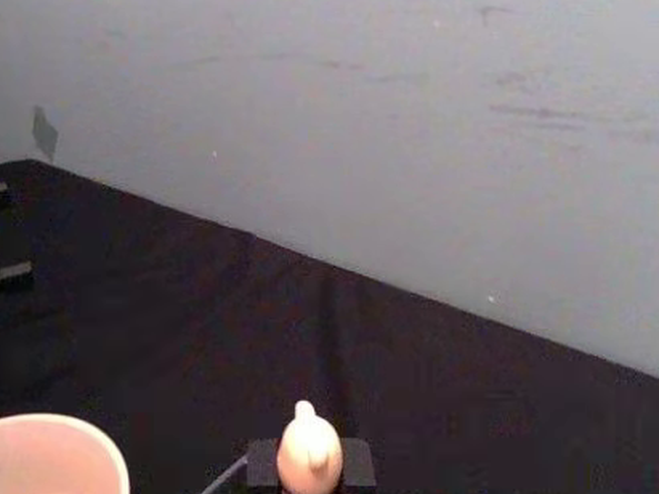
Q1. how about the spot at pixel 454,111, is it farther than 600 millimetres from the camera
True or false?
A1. false

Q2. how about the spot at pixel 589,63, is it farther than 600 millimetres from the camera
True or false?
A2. false

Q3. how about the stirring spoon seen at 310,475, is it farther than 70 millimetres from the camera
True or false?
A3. true

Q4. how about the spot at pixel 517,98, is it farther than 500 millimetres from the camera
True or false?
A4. false

